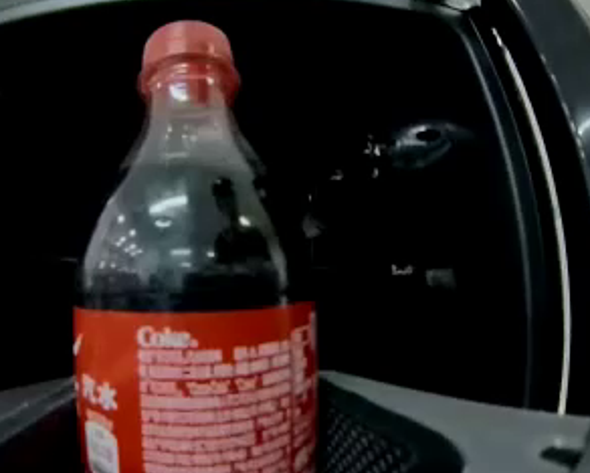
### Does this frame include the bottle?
yep

